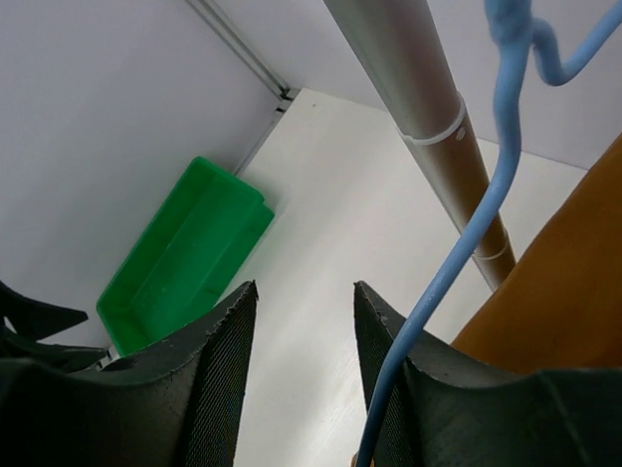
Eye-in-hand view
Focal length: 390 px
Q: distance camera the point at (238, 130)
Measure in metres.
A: 0.84 metres
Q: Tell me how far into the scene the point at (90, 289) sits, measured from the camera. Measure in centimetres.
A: 79 centimetres
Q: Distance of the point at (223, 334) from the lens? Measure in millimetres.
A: 97 millimetres
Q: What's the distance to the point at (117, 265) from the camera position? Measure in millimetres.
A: 807 millimetres
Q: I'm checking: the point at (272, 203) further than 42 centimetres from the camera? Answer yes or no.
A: yes
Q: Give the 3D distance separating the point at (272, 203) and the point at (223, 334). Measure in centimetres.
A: 61 centimetres
